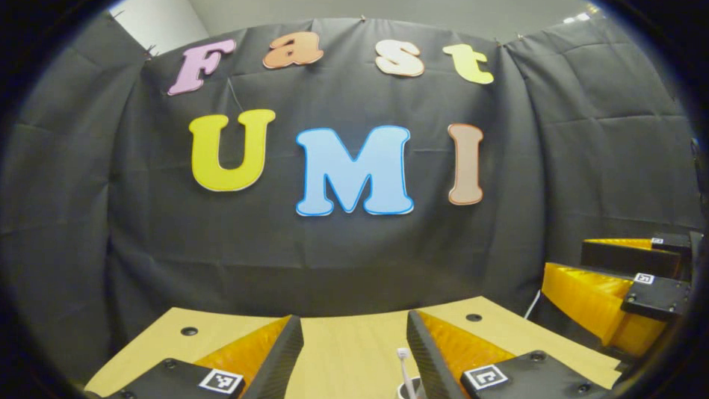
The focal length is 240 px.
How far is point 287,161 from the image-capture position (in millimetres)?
717

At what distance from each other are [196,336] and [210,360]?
2.195ft

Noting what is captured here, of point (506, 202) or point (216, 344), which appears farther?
point (506, 202)

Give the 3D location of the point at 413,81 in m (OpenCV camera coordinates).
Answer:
(0.216, -0.497, 0.767)

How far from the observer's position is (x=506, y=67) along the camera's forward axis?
31.95 inches

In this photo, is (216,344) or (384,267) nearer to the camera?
(216,344)

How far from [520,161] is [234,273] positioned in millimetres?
1196

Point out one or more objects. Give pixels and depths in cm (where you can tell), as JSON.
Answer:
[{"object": "toothbrush", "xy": [404, 369]}, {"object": "desk", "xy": [338, 397], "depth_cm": 31.7}]

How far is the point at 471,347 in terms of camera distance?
3.25 inches

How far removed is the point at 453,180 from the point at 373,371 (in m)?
0.709

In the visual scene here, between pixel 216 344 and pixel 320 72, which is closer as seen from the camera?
pixel 216 344

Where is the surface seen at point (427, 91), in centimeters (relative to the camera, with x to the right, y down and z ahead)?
(26.8, -45.7, 77.2)

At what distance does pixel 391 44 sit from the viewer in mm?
760

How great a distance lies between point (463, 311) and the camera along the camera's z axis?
0.698m

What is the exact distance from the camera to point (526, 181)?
821 millimetres

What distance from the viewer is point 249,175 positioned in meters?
0.700

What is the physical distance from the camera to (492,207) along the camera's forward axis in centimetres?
81.0

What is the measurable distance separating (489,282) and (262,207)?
921 millimetres
